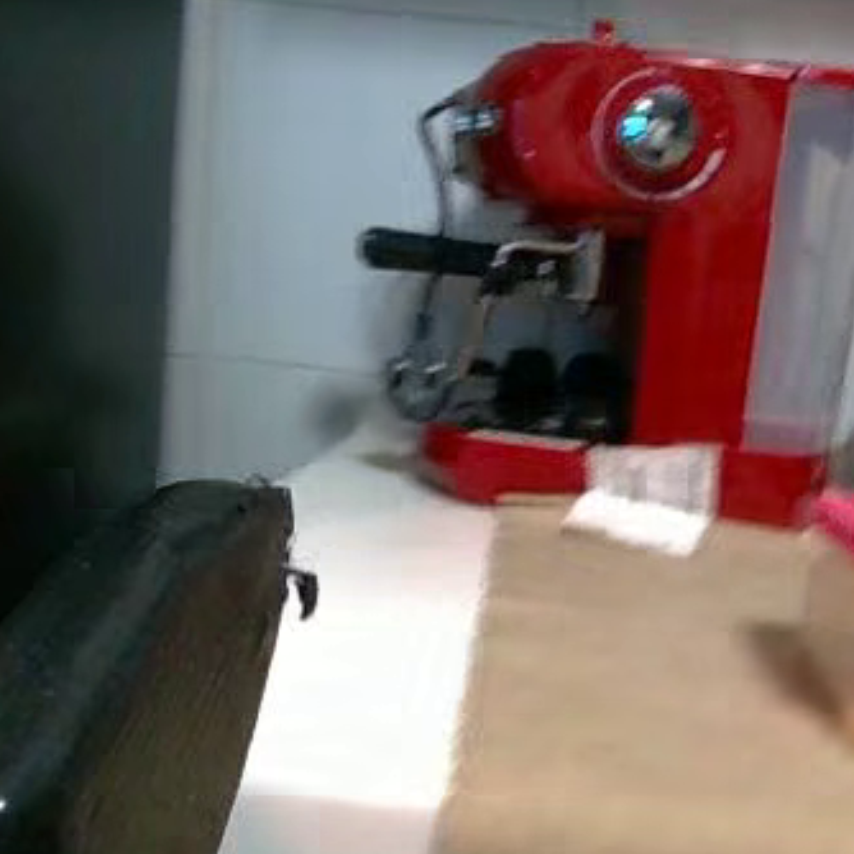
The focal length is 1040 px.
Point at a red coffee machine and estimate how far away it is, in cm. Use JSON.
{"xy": [694, 190], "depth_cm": 59.1}
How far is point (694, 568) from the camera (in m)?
0.52
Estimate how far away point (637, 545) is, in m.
0.55
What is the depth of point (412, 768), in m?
0.29
